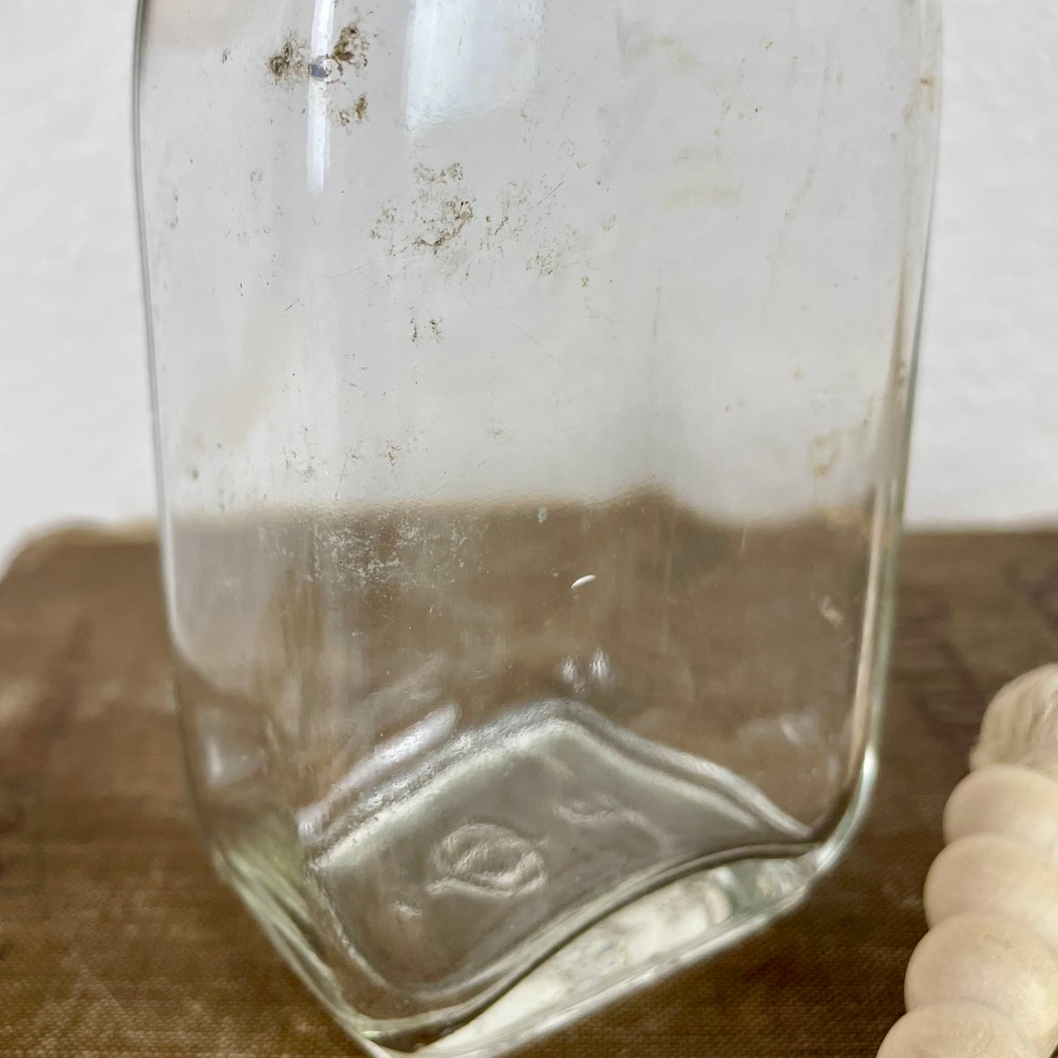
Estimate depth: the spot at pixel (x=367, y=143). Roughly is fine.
18 cm

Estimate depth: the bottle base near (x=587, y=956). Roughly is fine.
20 cm

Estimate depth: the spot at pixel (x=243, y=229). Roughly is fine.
19 cm

